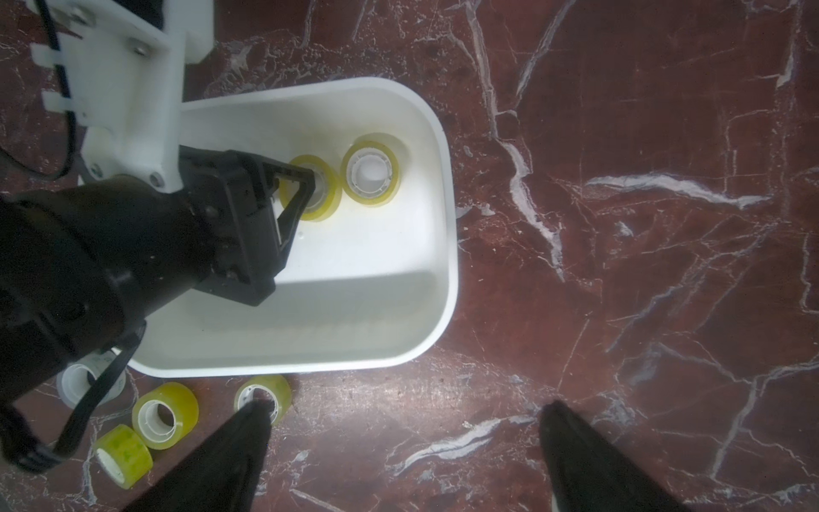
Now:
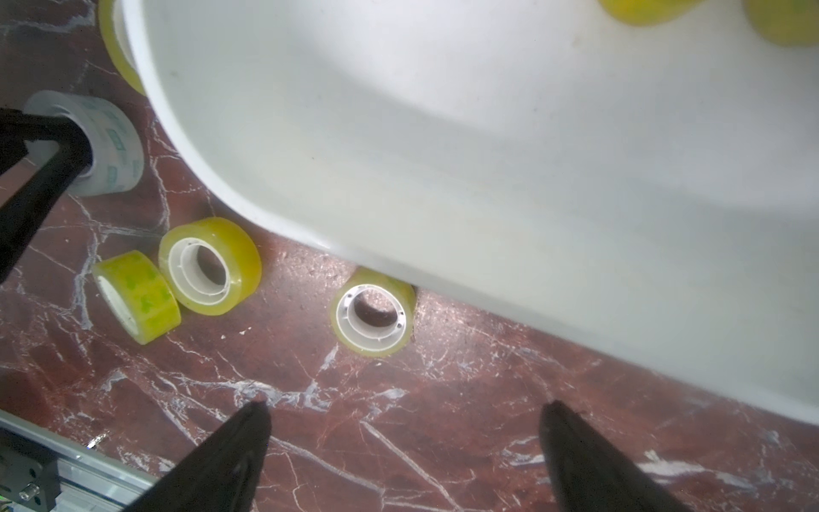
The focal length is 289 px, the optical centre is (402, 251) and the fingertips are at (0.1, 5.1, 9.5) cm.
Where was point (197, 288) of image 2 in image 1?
[158, 432]
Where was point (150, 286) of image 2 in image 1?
[128, 442]
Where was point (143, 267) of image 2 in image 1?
[124, 432]
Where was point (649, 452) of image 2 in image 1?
[464, 423]
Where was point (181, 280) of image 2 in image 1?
[148, 431]
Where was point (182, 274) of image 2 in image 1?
[148, 427]
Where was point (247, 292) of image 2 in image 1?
[191, 422]
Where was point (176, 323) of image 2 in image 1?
[149, 465]
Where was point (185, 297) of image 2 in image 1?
[152, 442]
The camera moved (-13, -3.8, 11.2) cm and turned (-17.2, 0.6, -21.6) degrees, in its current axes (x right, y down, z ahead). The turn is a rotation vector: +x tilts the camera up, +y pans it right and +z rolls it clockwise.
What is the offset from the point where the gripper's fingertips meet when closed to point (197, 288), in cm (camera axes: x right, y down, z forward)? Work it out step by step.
Same point in image 1: (158, 432)
Lens distortion: small
Without the rotation = (158, 432) rotated by (17.2, -0.6, 21.6) degrees = (143, 240)
Shift in x = 143 - 197 = -54 px
Pixels from centre = 143 - 402 = -259 px
Depth = (focal length × move right - pixels from centre × move ahead) / shift = (289 × (-13) - (-259) × 11.2) / (-54) = (-3757 - (-2900.8)) / (-54) = -856.2 / (-54) = 15.9 cm
Right of the camera = (x - centre x) × depth / focal length = (197 - 402) × 15.9 / 289 = -11.3 cm
Down from the camera = (y - centre y) × depth / focal length = (288 - 251) × 15.9 / 289 = 2.0 cm
Offset = (right, down, depth) - fingertips = (-11.3, 2.0, 15.9) - (0.1, 5.1, 9.5) = (-11.4, -3.1, 6.4) cm
Between the fingers? no
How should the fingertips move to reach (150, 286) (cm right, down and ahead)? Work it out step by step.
Same point in image 1: (128, 442)
Lens distortion: small, but non-square pixels can throw off triangulation
Depth by eye ≈ 15.4 cm
Right of the camera ≈ -13.5 cm
Down from the camera ≈ 1.7 cm
Offset = (right, down, depth) - fingertips = (-13.5, 1.7, 15.4) - (0.1, 5.1, 9.5) = (-13.6, -3.4, 5.9) cm
Between the fingers? no
